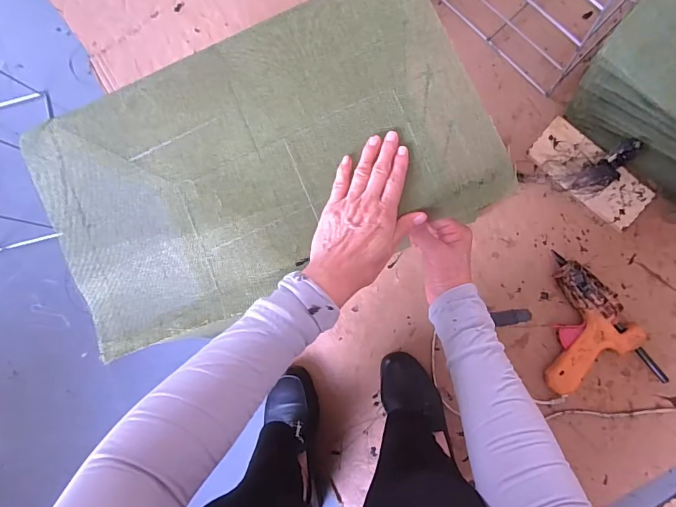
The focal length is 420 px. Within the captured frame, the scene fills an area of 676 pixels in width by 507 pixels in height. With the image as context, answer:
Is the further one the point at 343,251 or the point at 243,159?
the point at 243,159

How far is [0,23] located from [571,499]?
1.198 metres

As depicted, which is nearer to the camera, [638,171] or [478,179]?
[478,179]

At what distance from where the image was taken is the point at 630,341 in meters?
0.588

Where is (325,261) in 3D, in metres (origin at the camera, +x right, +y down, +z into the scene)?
(-0.010, 0.009, 0.410)

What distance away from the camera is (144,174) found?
48.6cm

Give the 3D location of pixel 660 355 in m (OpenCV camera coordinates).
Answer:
(0.499, 0.158, 0.604)

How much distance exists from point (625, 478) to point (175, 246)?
0.718 meters

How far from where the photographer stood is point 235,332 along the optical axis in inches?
14.30

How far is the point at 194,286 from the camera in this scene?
0.465m

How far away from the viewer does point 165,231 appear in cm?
47.6

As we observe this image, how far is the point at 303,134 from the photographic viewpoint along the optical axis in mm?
466

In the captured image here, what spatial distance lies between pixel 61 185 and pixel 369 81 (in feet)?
1.163

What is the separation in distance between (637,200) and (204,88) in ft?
2.087

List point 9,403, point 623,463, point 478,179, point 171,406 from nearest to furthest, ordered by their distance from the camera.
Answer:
point 171,406 < point 478,179 < point 623,463 < point 9,403

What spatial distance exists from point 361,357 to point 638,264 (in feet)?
1.528

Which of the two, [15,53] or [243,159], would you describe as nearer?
[243,159]

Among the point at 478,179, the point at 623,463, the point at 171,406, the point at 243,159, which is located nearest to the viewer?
the point at 171,406

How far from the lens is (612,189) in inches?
25.09

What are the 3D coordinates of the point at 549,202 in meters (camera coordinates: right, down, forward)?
(0.344, -0.082, 0.661)

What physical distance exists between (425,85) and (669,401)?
59.8 cm

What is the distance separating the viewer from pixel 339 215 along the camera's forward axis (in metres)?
0.431

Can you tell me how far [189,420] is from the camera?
307 mm
